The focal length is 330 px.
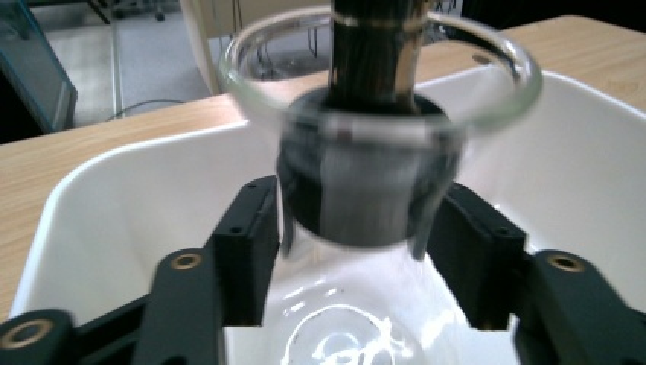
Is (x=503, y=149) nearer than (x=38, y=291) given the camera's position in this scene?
No

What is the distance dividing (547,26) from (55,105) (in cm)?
164.4

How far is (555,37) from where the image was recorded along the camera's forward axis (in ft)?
1.50

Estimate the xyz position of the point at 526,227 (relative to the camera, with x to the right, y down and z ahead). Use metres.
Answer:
(0.129, 0.028, 0.209)

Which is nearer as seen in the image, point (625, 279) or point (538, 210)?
point (625, 279)

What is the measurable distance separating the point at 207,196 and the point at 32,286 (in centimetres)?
7.5

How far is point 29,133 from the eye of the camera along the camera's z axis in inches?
40.14

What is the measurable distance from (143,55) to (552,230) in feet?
7.91

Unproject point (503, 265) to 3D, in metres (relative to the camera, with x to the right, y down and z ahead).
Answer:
(0.037, 0.017, 0.068)

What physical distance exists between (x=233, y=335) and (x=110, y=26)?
3.06 m

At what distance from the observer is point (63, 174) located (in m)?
0.26

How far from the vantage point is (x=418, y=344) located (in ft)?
0.52

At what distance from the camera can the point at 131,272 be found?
5.61 inches

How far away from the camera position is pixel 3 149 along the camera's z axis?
0.920 ft

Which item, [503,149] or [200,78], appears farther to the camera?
[200,78]

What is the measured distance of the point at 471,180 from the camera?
21.9 cm

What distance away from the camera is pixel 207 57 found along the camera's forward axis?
60.70 inches
